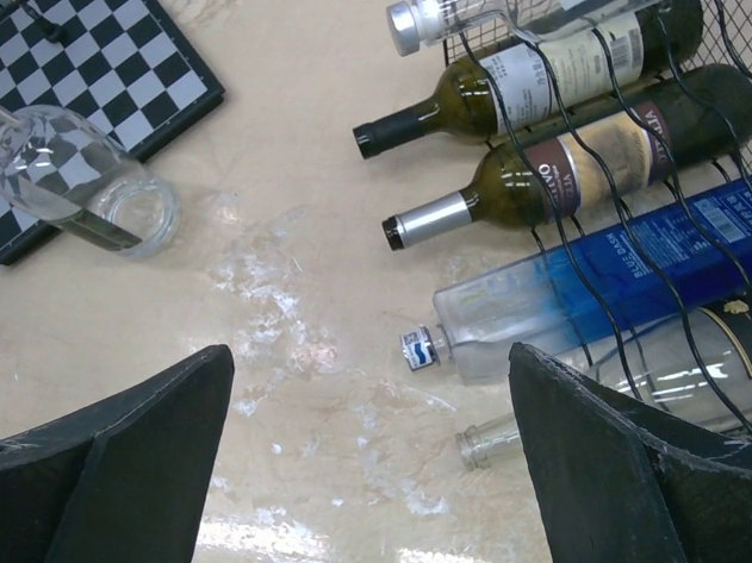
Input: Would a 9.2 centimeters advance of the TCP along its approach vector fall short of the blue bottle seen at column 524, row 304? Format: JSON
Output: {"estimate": true}
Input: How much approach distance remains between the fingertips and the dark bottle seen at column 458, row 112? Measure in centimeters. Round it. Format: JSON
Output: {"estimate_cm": 32}
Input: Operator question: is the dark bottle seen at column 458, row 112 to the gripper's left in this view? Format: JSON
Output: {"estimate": false}
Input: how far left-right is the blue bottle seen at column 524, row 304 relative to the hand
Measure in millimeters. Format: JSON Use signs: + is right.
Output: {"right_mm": 112}
